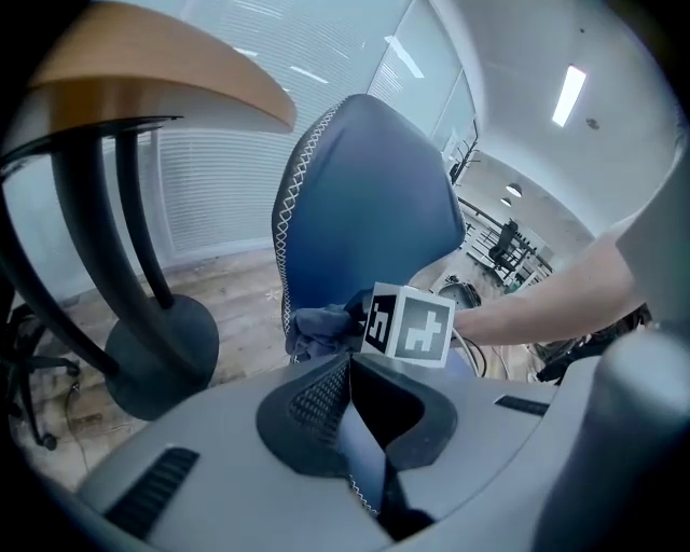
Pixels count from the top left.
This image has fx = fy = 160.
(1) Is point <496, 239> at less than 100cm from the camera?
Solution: No
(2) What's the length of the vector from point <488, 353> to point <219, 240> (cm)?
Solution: 207
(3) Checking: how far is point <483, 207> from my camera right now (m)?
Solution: 3.11
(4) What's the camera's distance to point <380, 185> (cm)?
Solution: 23
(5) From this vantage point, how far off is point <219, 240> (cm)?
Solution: 83
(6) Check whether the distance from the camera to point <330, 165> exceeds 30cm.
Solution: No
